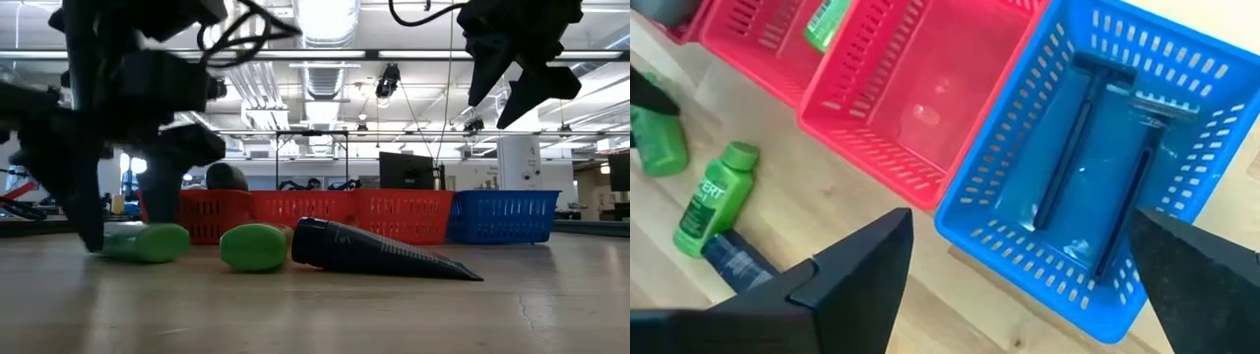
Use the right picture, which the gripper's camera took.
Input: can u tell if the blue basket at <1236, 103> is left or right of gripper
Output: Right
Input: Looking at this wrist-camera photo, should the end effector go up or down to be pointed right at the blue basket at <1236, 103>?
Output: Up
Input: the depth at the blue basket at <1236, 103> (cm)? No need to be exact.
Output: About 20cm
